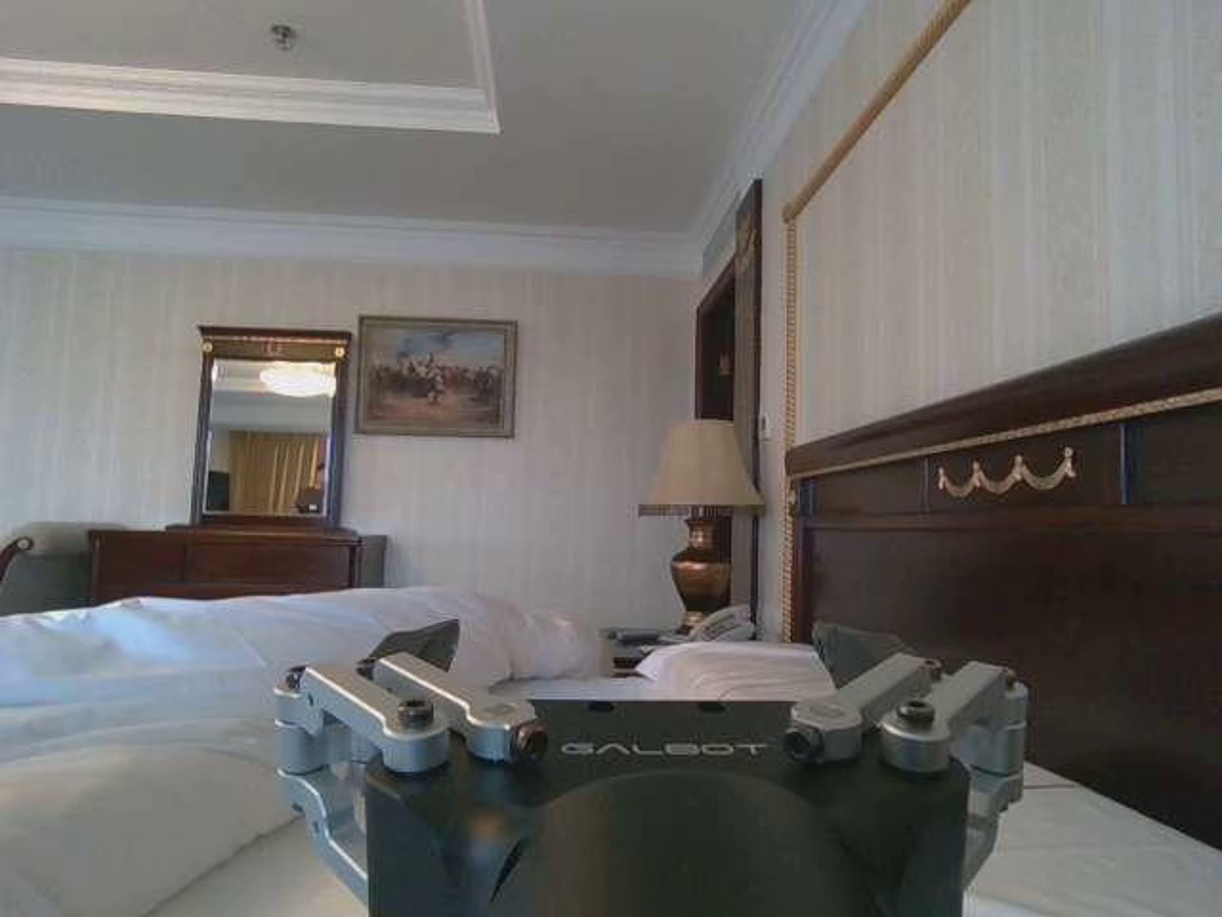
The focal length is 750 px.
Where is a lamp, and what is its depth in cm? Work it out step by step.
Location: (701, 482)
Edge pixels: (671, 430), (729, 582)
Span in the image = √((729 − 671)² + (582 − 430)²) = 163 px
Real span ≈ 52.4 cm
Distance from the camera = focal length × real span ÷ span in the image = 750 × 52.4 ÷ 163 = 241.1 cm
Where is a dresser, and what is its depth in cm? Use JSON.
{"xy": [184, 562], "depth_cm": 304.5}
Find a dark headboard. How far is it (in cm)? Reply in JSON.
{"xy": [1079, 583], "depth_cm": 91.8}
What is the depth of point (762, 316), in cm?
254.8
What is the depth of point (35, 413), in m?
3.452
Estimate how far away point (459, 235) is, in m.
3.654
